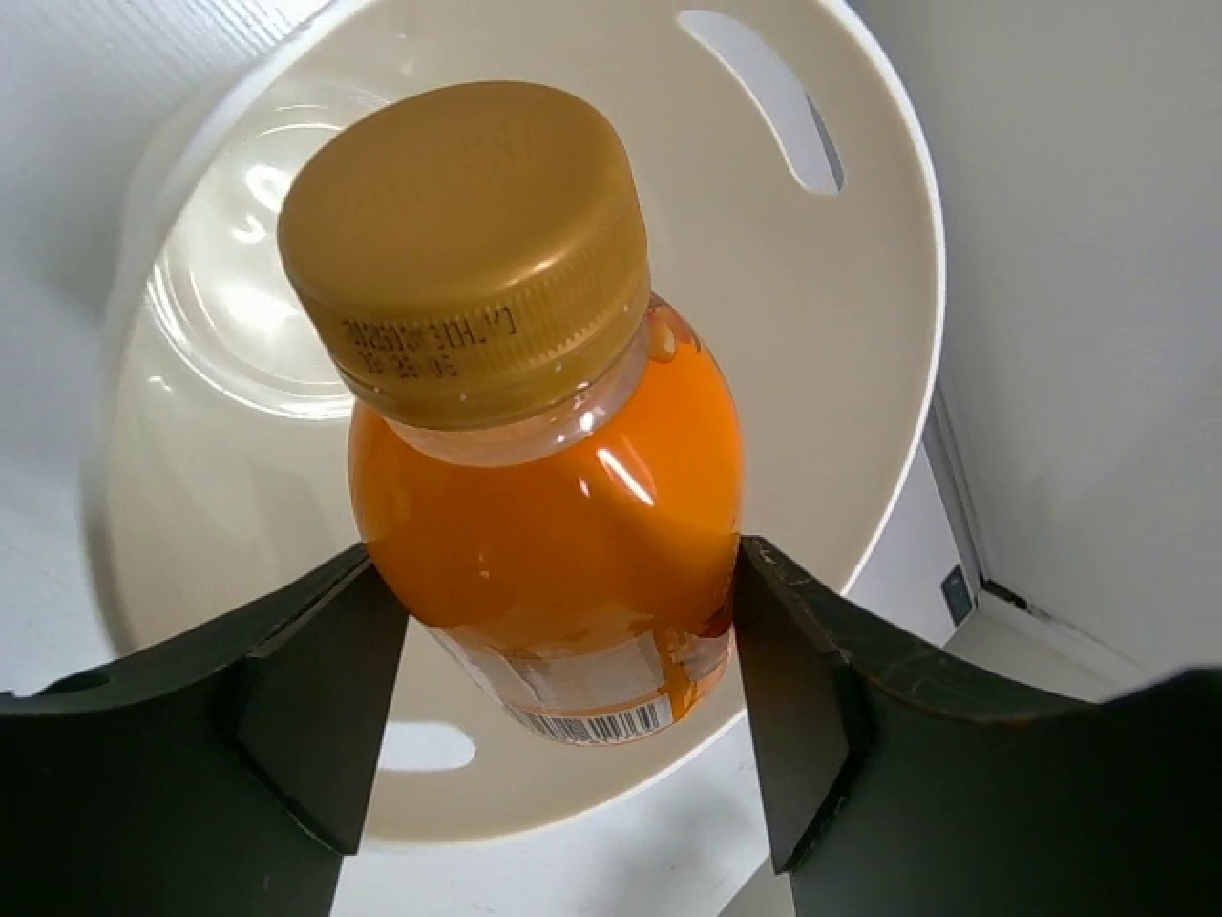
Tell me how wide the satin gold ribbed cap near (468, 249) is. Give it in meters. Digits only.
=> 0.036
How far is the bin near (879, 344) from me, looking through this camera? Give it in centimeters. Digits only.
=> 19.8
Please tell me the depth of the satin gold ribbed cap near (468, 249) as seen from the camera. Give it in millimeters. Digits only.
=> 72
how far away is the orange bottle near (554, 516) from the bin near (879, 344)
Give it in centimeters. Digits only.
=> 13.4
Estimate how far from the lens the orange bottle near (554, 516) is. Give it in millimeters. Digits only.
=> 98
